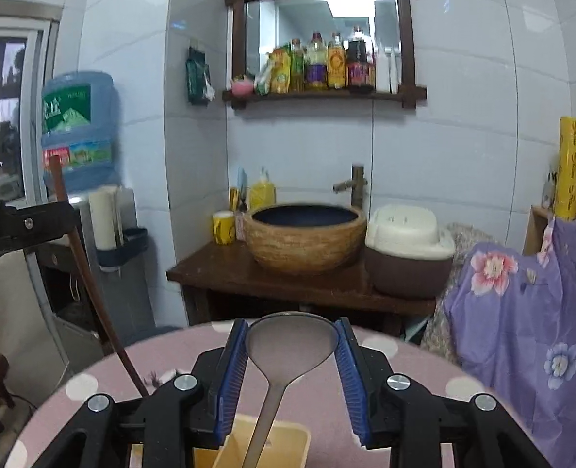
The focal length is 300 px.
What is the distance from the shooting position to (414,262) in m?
0.632

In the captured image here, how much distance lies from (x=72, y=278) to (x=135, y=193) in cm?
36.0

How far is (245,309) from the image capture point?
1.041m

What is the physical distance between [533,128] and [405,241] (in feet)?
2.778

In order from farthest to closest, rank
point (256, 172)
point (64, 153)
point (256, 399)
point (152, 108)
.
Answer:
1. point (256, 172)
2. point (152, 108)
3. point (64, 153)
4. point (256, 399)

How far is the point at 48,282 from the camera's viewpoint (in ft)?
2.647

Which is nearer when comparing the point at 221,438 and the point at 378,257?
the point at 221,438

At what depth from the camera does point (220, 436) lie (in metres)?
0.058

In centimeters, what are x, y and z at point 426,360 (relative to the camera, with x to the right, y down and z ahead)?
(25.6, 23.0, 47.1)

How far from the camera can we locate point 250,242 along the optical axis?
0.864 m

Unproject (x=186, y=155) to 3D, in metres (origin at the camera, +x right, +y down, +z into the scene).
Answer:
(-0.344, -0.268, 0.948)

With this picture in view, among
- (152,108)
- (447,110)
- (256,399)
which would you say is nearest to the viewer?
(256,399)

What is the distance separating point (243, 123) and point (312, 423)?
109.9 centimetres

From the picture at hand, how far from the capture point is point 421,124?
97.2 centimetres

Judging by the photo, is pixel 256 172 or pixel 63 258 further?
pixel 256 172

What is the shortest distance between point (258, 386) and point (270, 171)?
0.901 m

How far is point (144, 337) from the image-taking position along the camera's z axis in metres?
0.946

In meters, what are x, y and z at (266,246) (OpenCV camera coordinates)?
(-0.060, 0.033, 0.815)

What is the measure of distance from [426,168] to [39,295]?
1536 millimetres

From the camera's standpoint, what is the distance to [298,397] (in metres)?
0.414

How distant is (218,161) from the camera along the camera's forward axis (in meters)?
1.157

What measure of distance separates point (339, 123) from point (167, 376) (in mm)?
988

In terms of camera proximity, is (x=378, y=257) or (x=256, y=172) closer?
(x=378, y=257)
